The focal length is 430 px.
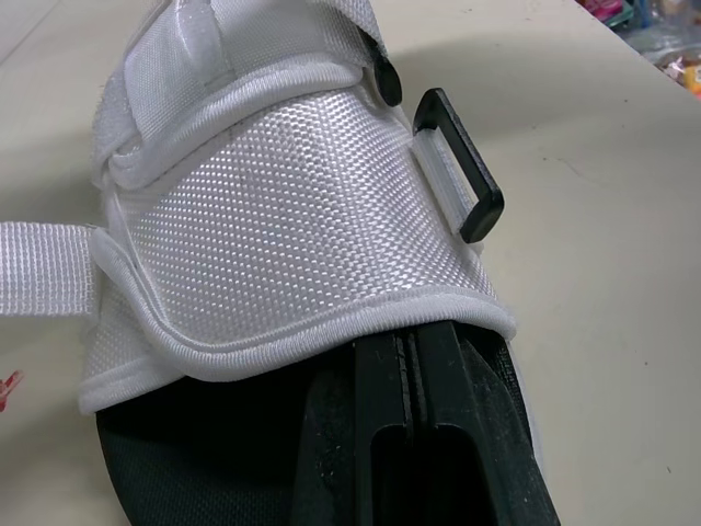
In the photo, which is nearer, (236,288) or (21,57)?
(236,288)

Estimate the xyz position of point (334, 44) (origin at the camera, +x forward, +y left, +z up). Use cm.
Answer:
(9.8, 0.4, 5.1)

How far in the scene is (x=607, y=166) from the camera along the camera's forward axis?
0.143 metres

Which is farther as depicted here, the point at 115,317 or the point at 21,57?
the point at 21,57

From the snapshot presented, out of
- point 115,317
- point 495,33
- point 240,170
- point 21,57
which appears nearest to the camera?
point 240,170

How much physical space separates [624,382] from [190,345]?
0.315 feet

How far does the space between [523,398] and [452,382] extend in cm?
3.7

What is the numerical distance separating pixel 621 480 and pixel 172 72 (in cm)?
13.7

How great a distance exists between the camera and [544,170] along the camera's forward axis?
0.146 metres

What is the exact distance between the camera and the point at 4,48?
13.16 inches

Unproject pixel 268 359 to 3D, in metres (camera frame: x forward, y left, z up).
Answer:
(0.077, 0.015, -0.017)

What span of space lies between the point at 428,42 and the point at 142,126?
16.6cm

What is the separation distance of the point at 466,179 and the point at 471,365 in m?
0.044

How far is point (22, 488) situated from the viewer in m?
0.102

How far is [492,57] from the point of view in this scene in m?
0.202

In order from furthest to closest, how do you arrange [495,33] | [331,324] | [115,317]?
[495,33] → [115,317] → [331,324]

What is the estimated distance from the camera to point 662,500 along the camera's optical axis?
0.081 m

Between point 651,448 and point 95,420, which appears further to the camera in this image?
point 95,420

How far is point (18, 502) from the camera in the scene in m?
0.100

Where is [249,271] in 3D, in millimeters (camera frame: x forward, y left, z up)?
(85, 20, -1)

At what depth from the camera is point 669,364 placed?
0.322 feet

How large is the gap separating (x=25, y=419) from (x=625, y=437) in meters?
0.148

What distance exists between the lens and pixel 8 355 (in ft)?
0.425
